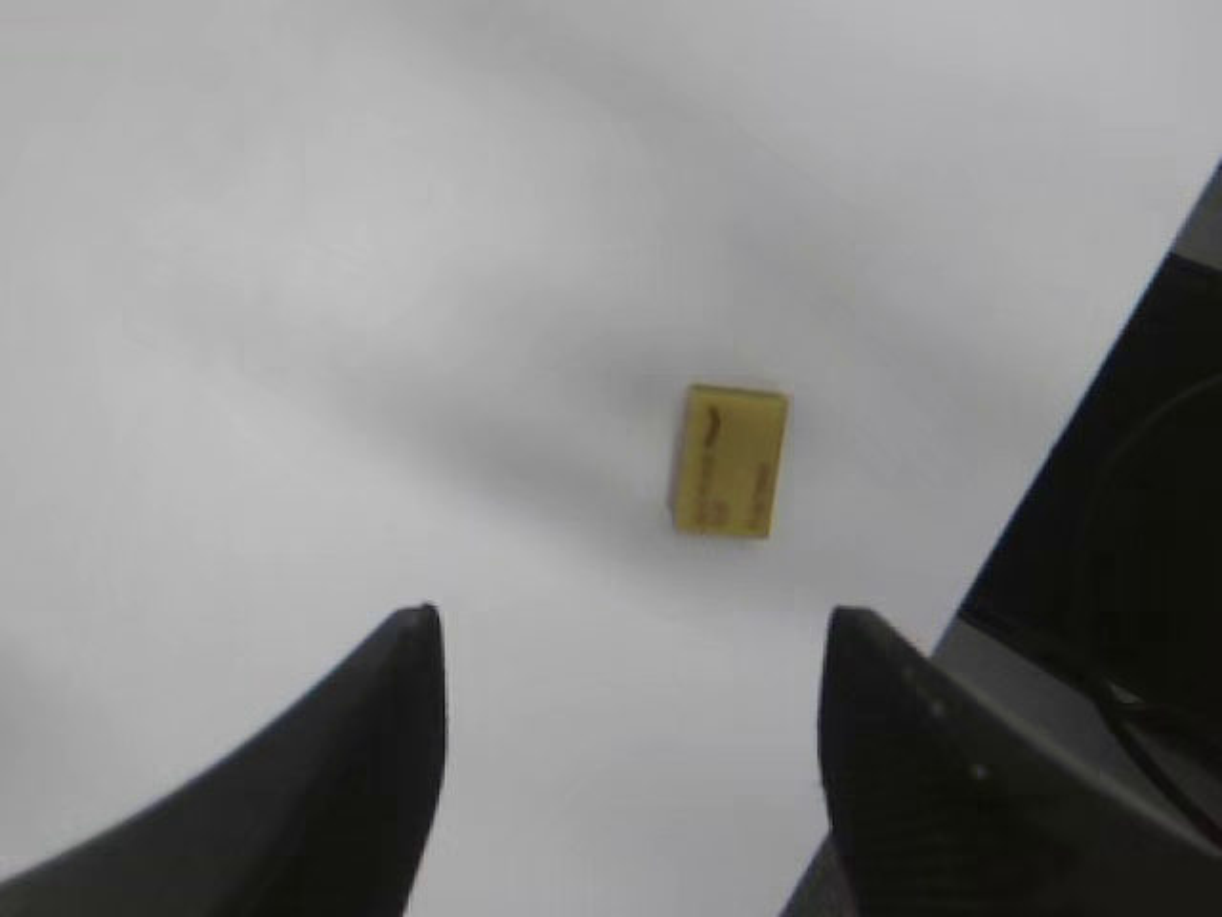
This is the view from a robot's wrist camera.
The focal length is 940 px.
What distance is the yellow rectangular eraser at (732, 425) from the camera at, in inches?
8
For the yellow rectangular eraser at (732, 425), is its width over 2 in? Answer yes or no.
No.
